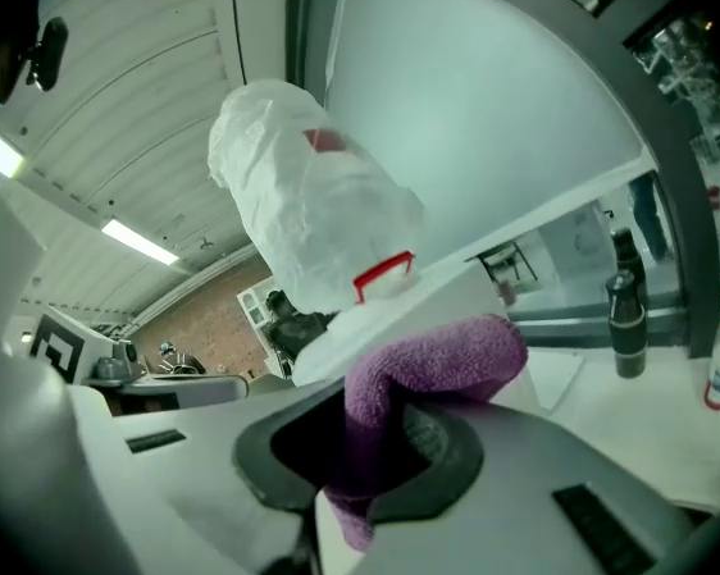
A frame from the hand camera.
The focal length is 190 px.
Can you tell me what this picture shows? A wide-angle, tilted view from a gripper shows a purple cloth at its jaws, with a translucent white plastic bag, a dark bottle and a room with ceiling lights and a brick wall beyond.
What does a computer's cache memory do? It keeps frequently used data close to the processor so it can be reached faster.
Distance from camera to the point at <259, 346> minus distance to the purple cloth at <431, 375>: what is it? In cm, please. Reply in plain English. Around 290.8 cm deeper.
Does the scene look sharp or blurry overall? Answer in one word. Blurry
